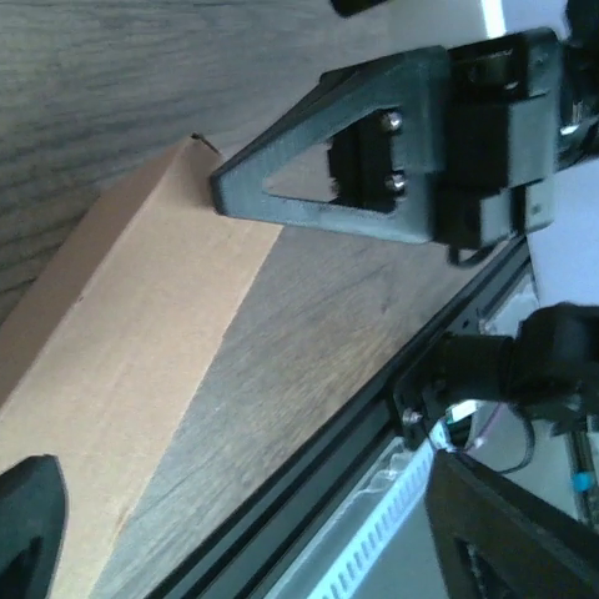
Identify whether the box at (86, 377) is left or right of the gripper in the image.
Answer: Left
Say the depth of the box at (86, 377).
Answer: Roughly 0.149 m
